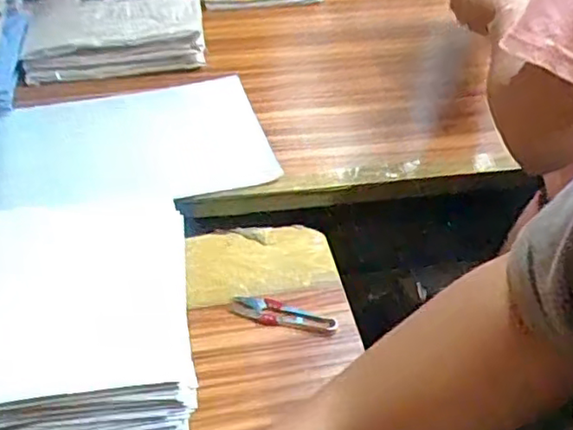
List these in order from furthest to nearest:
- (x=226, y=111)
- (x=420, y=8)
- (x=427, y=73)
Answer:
(x=420, y=8) > (x=427, y=73) > (x=226, y=111)

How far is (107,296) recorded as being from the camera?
62.8cm

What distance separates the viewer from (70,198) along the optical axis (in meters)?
0.836

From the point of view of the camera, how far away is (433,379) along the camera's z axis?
0.392 meters

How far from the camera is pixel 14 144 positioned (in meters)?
0.783

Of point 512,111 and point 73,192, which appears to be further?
point 73,192

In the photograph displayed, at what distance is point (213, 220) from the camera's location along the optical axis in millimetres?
757

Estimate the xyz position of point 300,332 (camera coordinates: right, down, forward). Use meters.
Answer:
(0.013, 0.110, 0.595)

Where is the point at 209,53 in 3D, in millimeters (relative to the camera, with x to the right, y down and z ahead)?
(-113, -236, 925)

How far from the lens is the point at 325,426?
0.390 meters

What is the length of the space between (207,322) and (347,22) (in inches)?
25.44

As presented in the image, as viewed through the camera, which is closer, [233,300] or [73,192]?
[233,300]

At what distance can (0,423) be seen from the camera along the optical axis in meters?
0.453

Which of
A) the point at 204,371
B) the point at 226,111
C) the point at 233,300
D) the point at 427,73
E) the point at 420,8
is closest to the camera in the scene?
the point at 204,371

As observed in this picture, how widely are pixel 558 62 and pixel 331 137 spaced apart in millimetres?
360

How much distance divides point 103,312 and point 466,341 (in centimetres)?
37.4

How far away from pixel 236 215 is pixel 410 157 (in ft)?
0.765

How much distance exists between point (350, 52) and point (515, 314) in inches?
26.82

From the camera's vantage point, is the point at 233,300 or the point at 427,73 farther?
the point at 427,73

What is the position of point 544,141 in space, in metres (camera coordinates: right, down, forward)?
(0.214, -0.061, 0.539)

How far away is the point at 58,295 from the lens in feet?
2.010

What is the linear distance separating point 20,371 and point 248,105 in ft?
1.482

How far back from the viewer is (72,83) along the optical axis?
86.6 cm
